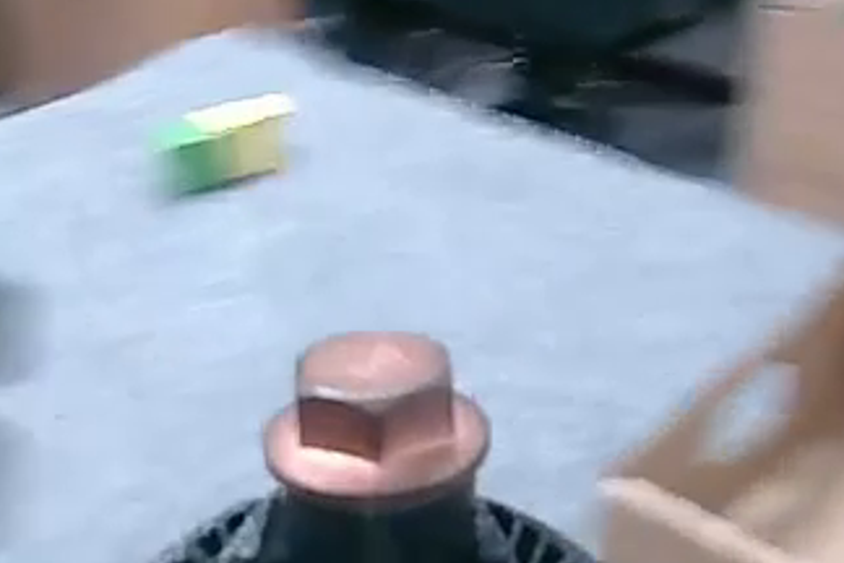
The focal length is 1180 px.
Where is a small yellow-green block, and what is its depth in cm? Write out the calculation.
Position in the image: (214, 147)
Edges: (167, 158), (283, 129)
Size in the image = √((283 − 167)² + (158 − 129)²) = 120 px
Physical size ≈ 6.5 cm
Depth = focal length × physical size ÷ size in the image = 1180 × 6.5 ÷ 120 = 63.9 cm
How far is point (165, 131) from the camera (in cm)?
67.4
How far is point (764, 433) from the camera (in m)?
0.409
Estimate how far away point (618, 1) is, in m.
1.620
